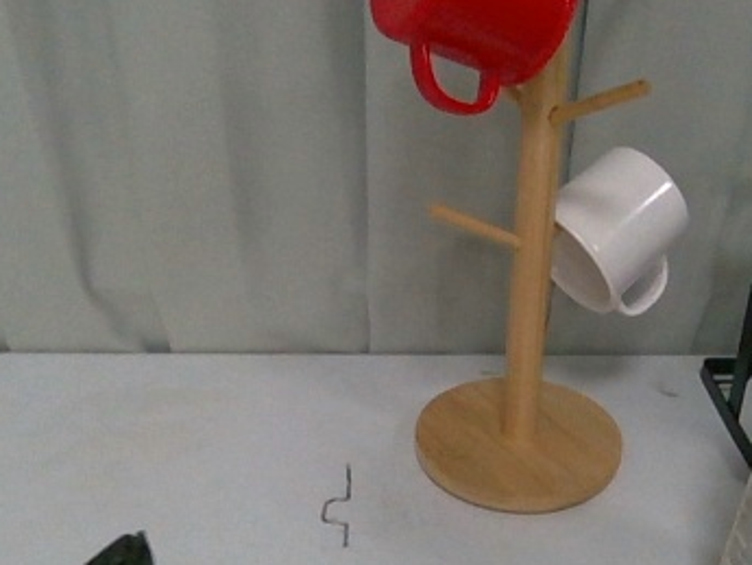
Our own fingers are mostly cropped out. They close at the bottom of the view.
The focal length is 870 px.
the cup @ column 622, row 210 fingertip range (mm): 391
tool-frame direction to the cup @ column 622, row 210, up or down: down
